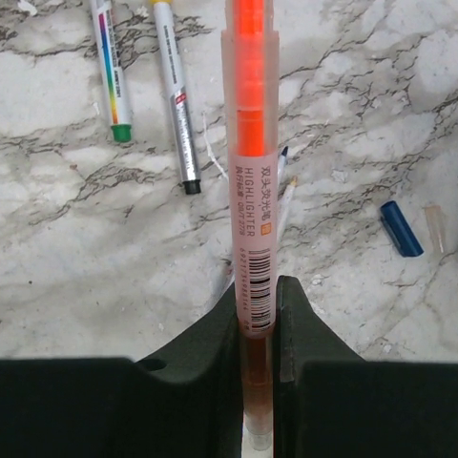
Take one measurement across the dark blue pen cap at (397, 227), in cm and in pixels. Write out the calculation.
Actual size: about 4.0 cm
Edge pixels: (384, 204), (414, 256)
Apparent size = sqrt((414 - 384)^2 + (256 - 204)^2) = 60 px
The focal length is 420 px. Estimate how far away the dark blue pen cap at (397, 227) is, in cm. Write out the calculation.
Depth = focal length * actual size / apparent size = 420 * 4.0 / 60 = 28.0 cm
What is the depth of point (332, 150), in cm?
26.7
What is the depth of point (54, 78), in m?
0.21
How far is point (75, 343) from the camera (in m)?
0.22
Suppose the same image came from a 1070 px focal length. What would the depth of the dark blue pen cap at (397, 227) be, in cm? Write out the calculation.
Depth = focal length * actual size / apparent size = 1070 * 4.0 / 60 = 71.3 cm
